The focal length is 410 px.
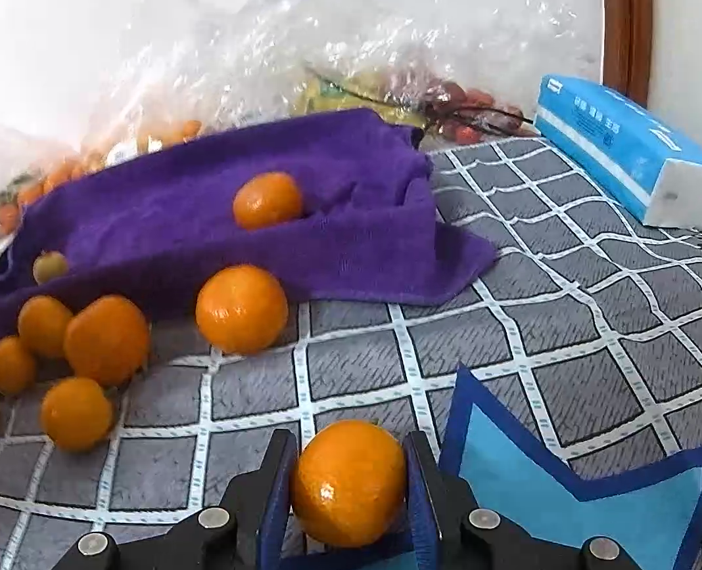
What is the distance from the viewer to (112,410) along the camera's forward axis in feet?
0.48

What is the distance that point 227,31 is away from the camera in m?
0.38

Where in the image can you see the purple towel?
(236, 234)

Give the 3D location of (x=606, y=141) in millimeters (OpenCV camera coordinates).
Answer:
(182, -110, 237)

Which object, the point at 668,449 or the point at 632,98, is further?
the point at 632,98

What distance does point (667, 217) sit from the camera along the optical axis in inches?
8.39

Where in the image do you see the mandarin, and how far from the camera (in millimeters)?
[350,483], 90 millimeters

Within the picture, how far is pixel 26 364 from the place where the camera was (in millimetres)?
164

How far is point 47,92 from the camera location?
398 mm

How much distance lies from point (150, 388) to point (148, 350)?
0.085 ft

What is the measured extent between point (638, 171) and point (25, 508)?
0.38m

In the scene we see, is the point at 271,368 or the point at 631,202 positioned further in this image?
the point at 631,202

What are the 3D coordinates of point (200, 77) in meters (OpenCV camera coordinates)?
(-0.166, -0.240, 0.392)

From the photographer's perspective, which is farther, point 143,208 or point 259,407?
point 143,208

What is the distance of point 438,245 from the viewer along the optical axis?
0.20 metres

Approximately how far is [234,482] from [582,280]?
17.9 cm

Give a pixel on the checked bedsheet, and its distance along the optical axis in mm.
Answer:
(636, 366), 131 mm

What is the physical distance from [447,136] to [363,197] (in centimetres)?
15.1

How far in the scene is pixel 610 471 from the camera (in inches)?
4.14

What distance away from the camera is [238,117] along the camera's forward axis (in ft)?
1.22
